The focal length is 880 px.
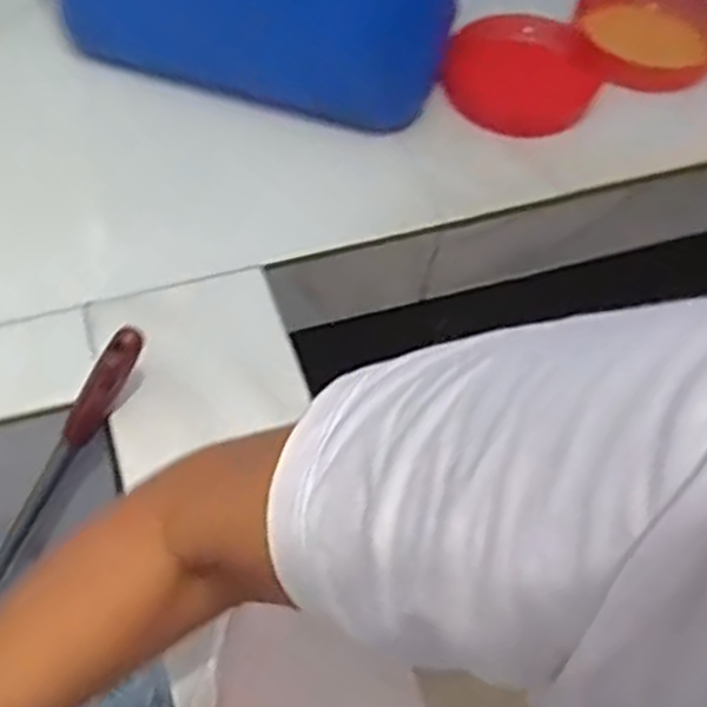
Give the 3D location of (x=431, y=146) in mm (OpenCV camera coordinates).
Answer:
(58, -163, 712)

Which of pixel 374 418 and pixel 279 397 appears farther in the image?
pixel 279 397

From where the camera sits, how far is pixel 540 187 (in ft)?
2.323

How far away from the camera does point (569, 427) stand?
0.653ft

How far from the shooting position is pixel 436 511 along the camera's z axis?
22.6 centimetres

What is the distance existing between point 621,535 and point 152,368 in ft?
1.431

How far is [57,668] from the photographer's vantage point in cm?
34.0

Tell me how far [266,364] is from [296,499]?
298 mm

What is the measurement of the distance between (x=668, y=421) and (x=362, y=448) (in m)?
0.103

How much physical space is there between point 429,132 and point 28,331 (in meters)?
0.349

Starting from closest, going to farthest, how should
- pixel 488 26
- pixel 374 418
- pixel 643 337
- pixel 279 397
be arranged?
pixel 643 337
pixel 374 418
pixel 279 397
pixel 488 26

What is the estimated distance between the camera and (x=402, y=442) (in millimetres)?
251

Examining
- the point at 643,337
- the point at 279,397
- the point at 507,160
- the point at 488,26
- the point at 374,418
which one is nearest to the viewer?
the point at 643,337

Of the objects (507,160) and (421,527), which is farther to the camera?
(507,160)

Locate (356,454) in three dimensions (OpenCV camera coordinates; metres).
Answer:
(0.000, 0.030, 0.269)

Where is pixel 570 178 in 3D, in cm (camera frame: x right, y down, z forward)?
(16.5, -13.6, 71.7)

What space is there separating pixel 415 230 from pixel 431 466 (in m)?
0.455

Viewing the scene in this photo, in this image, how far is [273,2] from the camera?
648mm

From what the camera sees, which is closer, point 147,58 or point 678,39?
point 147,58

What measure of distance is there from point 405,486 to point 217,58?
21.46 inches

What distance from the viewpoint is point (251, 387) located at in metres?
0.572

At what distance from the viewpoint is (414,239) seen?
676 mm

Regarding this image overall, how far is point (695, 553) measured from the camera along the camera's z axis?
0.177 metres
